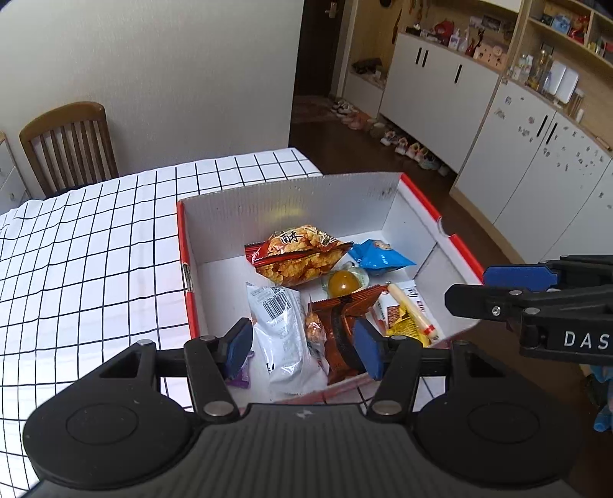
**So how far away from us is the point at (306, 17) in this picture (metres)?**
It's 2.003 m away.

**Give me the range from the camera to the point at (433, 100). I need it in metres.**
Maybe 1.694 m.

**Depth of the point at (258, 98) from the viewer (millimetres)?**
About 1074 mm.

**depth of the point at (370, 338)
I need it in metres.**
About 0.108 m from the camera.

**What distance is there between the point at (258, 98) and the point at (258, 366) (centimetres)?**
About 112.2 cm.

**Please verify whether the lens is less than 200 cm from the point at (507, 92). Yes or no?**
yes

